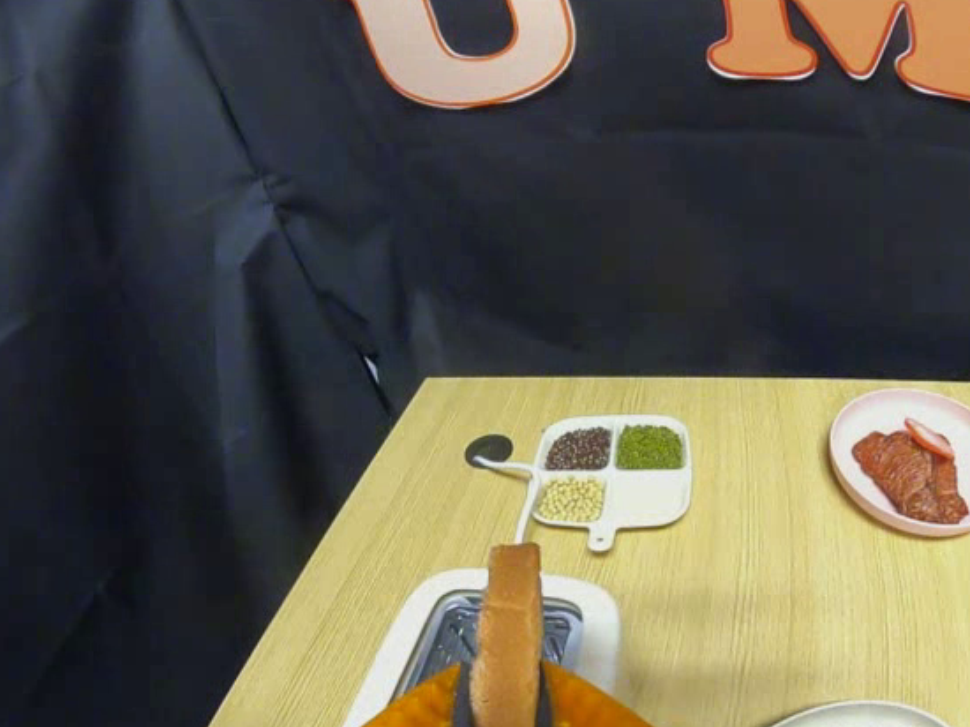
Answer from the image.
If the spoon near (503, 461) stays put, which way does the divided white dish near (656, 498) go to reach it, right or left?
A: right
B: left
B
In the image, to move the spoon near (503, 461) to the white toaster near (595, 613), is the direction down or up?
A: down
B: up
A
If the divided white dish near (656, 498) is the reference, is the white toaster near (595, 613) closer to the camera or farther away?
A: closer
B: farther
A
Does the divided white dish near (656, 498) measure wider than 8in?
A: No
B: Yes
A
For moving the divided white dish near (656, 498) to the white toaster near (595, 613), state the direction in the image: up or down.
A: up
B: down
B
